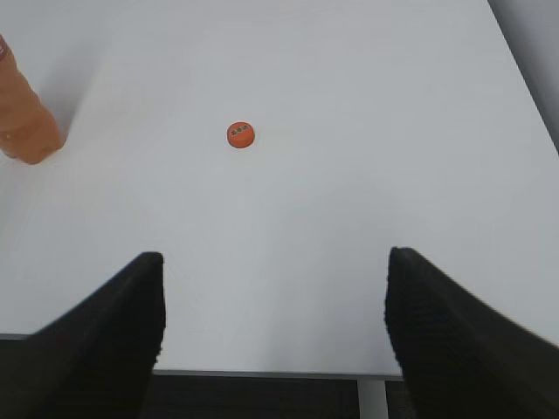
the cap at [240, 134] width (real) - 1.2 inches
